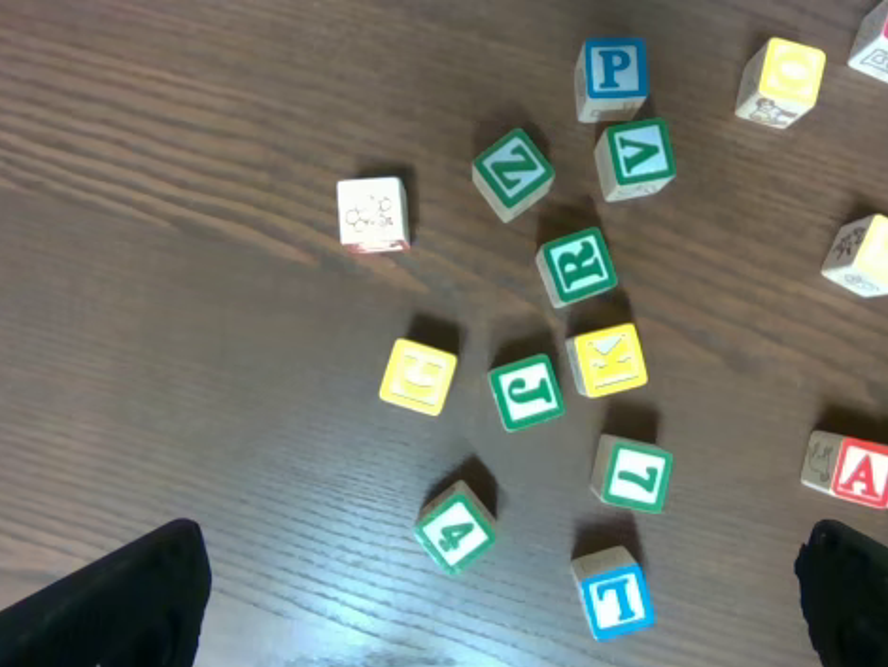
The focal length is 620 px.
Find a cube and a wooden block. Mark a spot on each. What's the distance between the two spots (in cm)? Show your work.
Cube: pixel (611, 579), depth ≈ 28.9 cm
Wooden block: pixel (454, 522), depth ≈ 28.7 cm
Difference across the image ≈ 7.9 cm
Depth difference = 28.9 - 28.7 = 0.2 cm
Distance = sqrt(difference across the image^2 + depth difference^2) = sqrt(7.9^2 + 0.2^2) = 7.9 cm
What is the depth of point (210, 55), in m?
0.321
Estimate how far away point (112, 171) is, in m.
0.317
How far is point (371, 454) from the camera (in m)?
0.317
